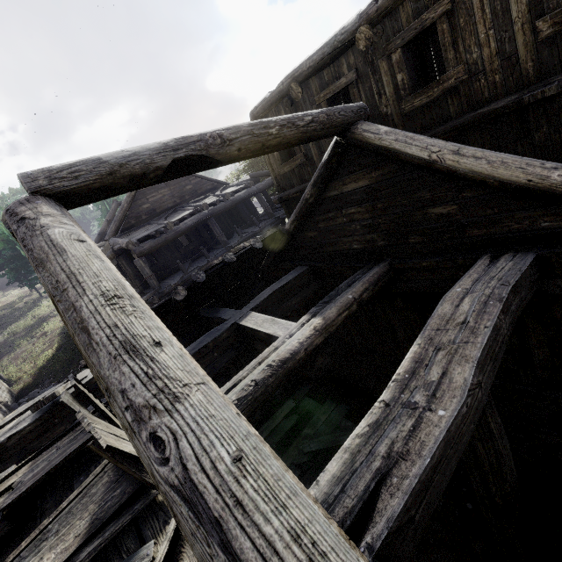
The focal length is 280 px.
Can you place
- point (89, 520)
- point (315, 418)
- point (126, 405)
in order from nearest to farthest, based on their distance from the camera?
point (126, 405) < point (89, 520) < point (315, 418)

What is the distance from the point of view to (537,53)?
15.4ft

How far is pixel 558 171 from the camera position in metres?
3.25

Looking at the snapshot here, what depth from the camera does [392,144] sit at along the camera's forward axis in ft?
14.5

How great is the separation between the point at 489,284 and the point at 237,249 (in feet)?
16.0

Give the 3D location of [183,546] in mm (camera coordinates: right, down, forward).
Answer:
(-718, 1948, 2061)

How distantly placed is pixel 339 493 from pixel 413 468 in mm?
567

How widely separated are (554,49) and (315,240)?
5077 mm

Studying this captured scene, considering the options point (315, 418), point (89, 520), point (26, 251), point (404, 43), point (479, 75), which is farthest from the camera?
point (315, 418)

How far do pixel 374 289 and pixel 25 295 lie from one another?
58.1m

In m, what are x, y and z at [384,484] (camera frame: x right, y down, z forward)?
(0.74, 1.46, 2.02)

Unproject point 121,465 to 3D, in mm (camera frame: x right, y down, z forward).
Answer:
(-1314, 1524, 2316)

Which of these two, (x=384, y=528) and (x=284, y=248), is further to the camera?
(x=284, y=248)

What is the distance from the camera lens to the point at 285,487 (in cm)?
107

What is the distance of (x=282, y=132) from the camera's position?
403 centimetres

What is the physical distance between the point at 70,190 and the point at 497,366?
4607 millimetres

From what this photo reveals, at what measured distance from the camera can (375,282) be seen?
16.7 ft

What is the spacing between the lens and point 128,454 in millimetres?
2334

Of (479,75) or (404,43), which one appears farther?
(404,43)

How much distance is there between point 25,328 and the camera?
25688mm

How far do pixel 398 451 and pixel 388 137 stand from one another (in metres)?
4.34

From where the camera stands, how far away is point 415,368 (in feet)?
9.09

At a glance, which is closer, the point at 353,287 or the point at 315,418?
the point at 353,287
